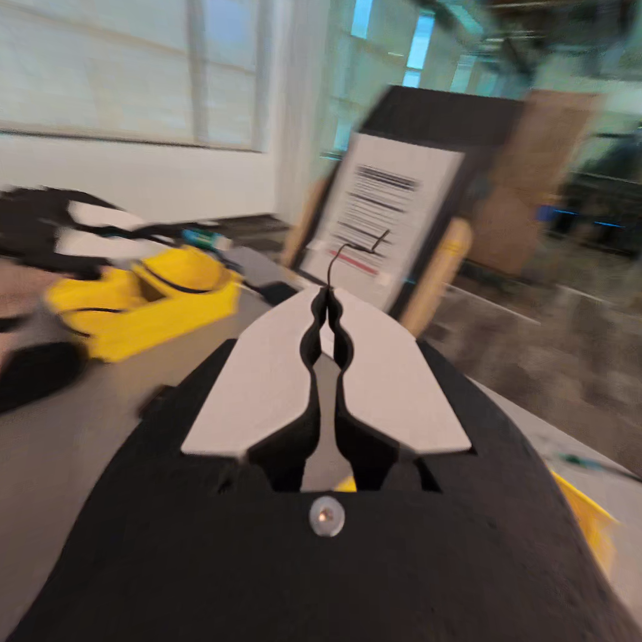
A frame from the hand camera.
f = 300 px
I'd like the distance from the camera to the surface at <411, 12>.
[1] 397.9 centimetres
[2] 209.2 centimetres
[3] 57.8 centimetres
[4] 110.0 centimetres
[1]
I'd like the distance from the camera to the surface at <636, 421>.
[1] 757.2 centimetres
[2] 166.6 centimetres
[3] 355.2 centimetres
[2]
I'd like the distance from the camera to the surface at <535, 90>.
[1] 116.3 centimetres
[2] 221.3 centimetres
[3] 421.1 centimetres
[2]
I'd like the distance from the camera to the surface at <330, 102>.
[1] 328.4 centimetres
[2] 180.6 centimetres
[1]
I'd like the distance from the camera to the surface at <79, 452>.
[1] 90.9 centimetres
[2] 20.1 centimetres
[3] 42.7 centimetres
[3]
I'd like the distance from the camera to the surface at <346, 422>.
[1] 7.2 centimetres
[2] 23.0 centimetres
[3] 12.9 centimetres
[1]
